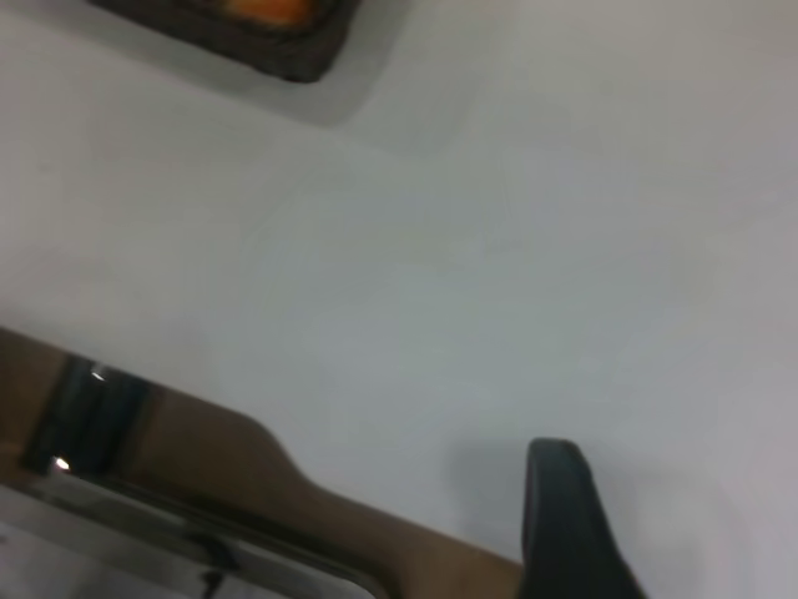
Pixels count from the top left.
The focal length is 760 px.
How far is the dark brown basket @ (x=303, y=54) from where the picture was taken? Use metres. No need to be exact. 0.43
